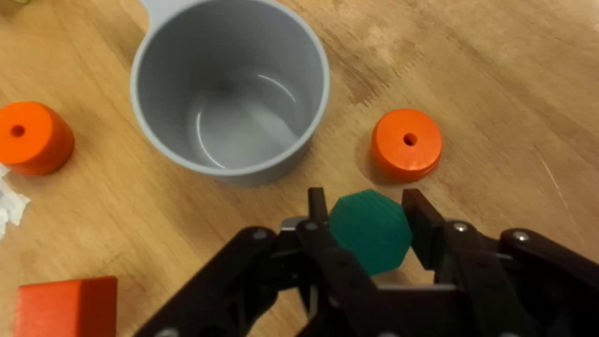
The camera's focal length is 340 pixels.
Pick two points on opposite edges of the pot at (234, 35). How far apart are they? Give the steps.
True span ≈ 8.4 cm
Opposite edges: (129, 92), (329, 92)
Span in pixels = 329 - 129 = 200 px
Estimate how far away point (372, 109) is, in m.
0.209
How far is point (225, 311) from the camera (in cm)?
8.8
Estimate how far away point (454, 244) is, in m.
0.113
